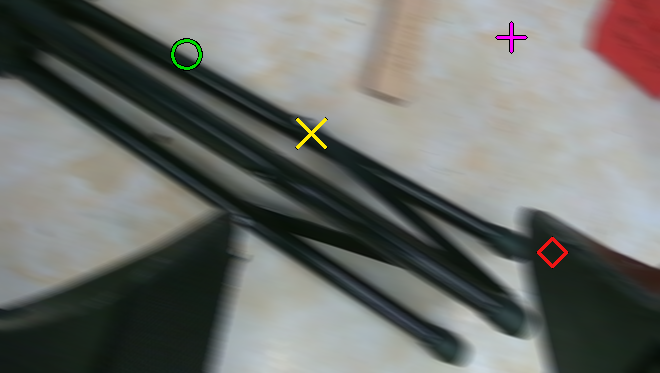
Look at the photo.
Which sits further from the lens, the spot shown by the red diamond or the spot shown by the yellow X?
spot shown by the yellow X
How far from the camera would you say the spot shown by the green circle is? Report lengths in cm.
30
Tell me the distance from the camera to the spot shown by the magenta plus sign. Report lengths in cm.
34
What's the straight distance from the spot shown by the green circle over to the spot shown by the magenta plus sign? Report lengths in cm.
23
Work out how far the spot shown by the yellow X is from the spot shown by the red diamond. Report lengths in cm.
18
